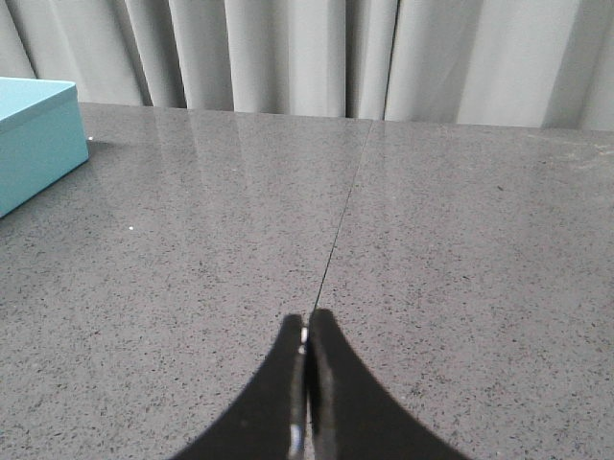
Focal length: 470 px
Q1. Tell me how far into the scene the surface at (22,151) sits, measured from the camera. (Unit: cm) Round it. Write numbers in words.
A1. Fifty-two centimetres.

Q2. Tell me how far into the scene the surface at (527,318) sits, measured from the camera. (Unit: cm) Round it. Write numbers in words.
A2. Thirty-eight centimetres.

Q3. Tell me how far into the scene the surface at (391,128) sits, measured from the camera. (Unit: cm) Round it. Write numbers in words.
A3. Seventy centimetres.

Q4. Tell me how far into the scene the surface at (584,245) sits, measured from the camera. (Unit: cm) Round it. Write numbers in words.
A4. Forty-five centimetres.

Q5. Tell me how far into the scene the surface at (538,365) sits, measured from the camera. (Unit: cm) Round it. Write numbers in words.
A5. Thirty-four centimetres.

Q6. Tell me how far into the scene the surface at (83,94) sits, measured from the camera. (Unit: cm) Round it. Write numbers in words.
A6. Eighty-three centimetres.

